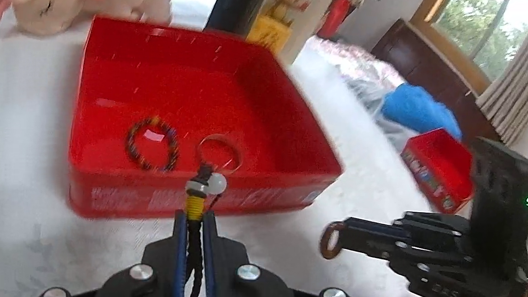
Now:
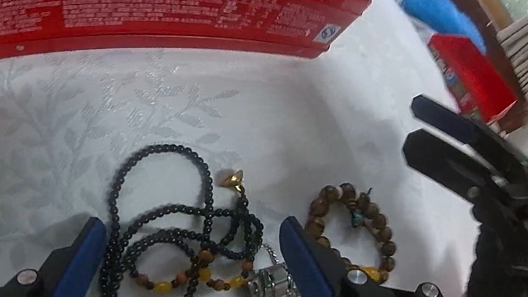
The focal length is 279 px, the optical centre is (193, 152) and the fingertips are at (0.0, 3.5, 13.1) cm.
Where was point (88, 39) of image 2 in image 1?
[159, 214]
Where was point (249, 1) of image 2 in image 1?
[263, 192]
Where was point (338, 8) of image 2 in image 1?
[320, 183]
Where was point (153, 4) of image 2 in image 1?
[205, 199]
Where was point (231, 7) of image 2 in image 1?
[251, 196]
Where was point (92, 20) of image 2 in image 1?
[166, 206]
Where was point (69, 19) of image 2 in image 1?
[151, 206]
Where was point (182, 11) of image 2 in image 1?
[222, 201]
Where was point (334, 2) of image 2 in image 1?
[317, 181]
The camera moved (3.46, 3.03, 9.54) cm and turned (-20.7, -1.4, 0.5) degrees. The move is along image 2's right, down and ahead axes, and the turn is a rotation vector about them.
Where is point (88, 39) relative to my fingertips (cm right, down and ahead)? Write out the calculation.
Same point in image 1: (159, 214)
Lens distortion: too large to triangulate
Depth by eye ≈ 13.4 cm
Right of the camera ≈ -5.7 cm
Down from the camera ≈ -6.1 cm
From the fingertips = (right, down, depth) − fingertips = (-5.7, -6.1, 13.4) − (0.0, 3.5, 13.1) = (-5.7, -9.6, 0.3) cm
Would closing now pinch that exact spot? no
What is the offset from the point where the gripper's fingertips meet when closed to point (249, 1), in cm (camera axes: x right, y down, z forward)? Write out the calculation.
Same point in image 1: (263, 192)
Lens distortion: too large to triangulate
Depth by eye ≈ 13.0 cm
Right of the camera ≈ 3.0 cm
Down from the camera ≈ -8.0 cm
From the fingertips = (right, down, depth) − fingertips = (3.0, -8.0, 13.0) − (0.0, 3.5, 13.1) = (3.0, -11.5, -0.1) cm
Would closing now pinch that exact spot? no
